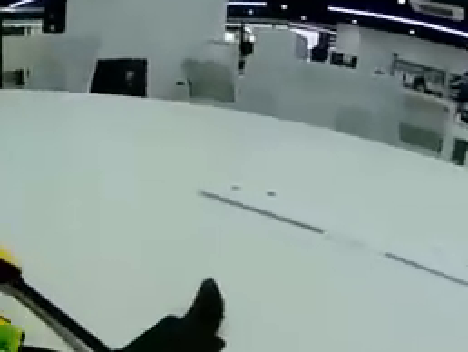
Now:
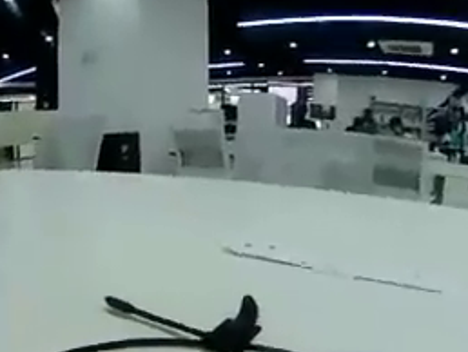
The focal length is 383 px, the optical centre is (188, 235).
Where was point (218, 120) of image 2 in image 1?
[233, 55]
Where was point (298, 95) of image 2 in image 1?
[319, 40]
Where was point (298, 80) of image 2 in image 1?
[321, 27]
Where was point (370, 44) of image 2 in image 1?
[400, 0]
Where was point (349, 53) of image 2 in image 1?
[376, 6]
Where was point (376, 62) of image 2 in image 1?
[403, 20]
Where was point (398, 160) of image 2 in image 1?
[420, 116]
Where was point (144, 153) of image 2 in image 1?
[150, 81]
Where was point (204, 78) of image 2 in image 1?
[222, 14]
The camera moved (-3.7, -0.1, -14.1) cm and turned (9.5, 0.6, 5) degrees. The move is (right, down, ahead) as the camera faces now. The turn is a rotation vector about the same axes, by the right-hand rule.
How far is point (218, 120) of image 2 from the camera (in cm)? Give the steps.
Match in image 1: (233, 55)
Lens distortion: too large to triangulate
Depth by eye: about 262.9 cm
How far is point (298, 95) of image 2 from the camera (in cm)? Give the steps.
Match in image 1: (319, 40)
Lens distortion: too large to triangulate
Depth by eye: about 515.8 cm
